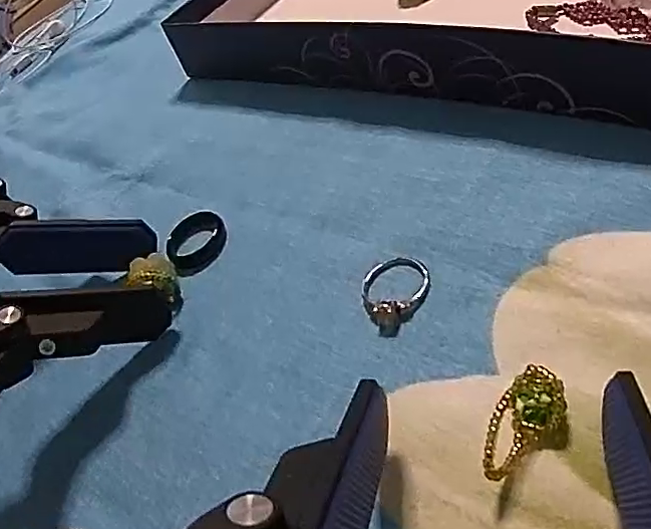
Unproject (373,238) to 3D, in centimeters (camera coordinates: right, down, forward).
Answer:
(1.4, -0.8, 17.8)

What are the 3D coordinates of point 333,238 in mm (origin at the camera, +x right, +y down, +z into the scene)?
(2, -8, 185)

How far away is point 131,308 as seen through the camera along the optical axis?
0.578ft

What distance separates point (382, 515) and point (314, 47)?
0.171 metres

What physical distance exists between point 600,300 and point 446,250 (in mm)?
45

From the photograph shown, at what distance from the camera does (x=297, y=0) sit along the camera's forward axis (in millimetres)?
317

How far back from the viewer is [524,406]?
4.78 inches

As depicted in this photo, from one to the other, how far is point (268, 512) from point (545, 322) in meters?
0.086

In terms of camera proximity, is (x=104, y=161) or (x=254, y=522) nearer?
(x=254, y=522)

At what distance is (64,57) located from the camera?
40.5 cm

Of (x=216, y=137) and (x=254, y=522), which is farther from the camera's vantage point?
(x=216, y=137)

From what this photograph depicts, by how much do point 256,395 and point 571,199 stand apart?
0.100 meters

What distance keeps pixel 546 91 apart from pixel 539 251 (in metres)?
0.058

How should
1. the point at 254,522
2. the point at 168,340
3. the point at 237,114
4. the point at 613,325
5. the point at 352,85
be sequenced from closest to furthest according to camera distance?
the point at 254,522
the point at 613,325
the point at 168,340
the point at 352,85
the point at 237,114

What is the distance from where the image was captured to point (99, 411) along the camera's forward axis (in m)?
0.178

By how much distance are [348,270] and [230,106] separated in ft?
0.405

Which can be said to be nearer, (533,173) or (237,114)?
(533,173)

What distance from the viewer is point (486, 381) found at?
0.135m

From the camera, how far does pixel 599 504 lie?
0.350 ft

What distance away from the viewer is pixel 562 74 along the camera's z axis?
168mm

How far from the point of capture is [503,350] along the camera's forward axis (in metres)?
0.138

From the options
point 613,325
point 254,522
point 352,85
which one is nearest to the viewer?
point 254,522

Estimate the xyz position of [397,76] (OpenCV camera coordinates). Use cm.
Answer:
(2.4, -6.7, 21.3)
